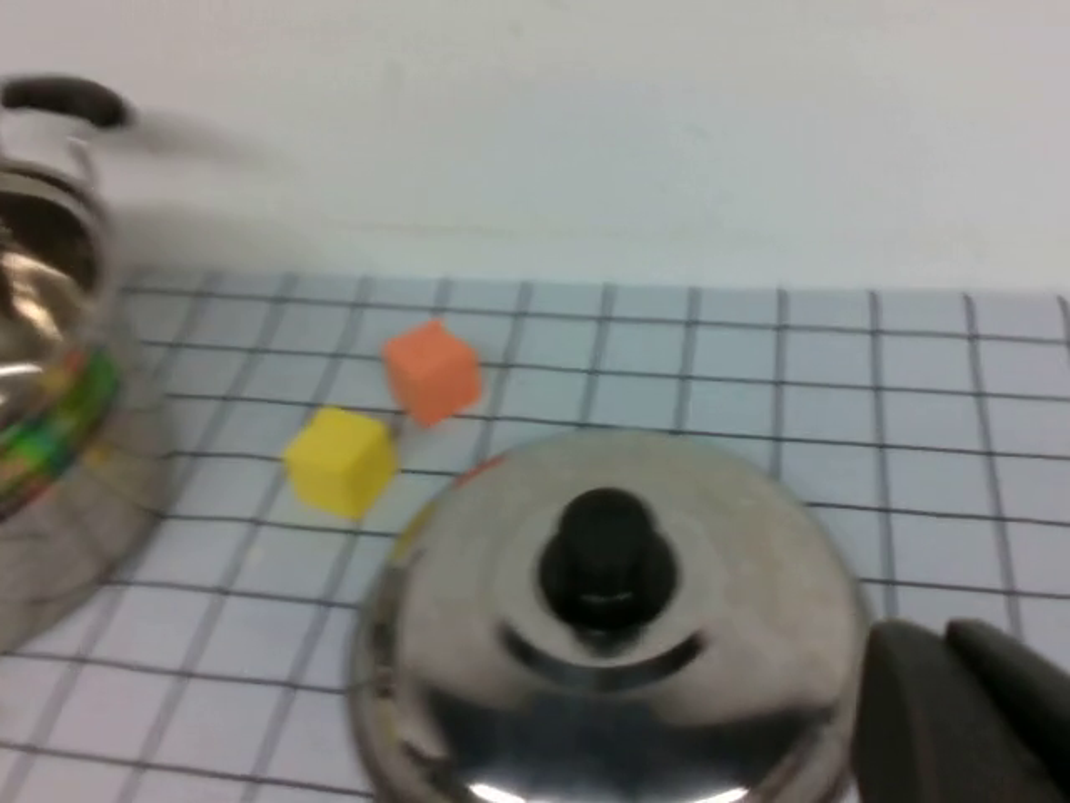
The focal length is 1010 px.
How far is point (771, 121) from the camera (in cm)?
51.0
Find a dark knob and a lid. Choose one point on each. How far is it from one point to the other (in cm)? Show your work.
Dark knob: at (607, 572), depth ≈ 36.3 cm
Lid: at (614, 619), depth ≈ 37.5 cm
Offset across the image ≈ 1.9 cm
Depth offset = 37.5 − 36.3 = 1.2 cm
Total distance = √(offset across the image² + depth offset²) = √(1.9² + 1.2²) = 2.2 cm
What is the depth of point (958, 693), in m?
0.097
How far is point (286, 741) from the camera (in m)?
0.407
